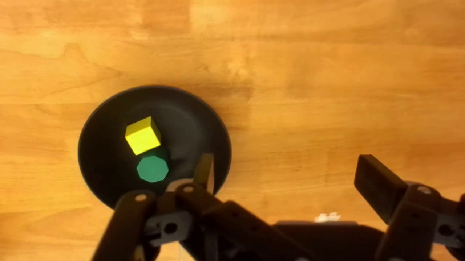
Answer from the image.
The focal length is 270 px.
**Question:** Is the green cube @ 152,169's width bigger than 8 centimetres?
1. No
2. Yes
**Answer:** 1.

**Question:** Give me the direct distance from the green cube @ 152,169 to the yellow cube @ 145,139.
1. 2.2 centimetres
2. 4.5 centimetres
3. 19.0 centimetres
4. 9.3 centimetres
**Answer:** 2.

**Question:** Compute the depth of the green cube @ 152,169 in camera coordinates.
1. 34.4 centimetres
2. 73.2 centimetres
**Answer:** 1.

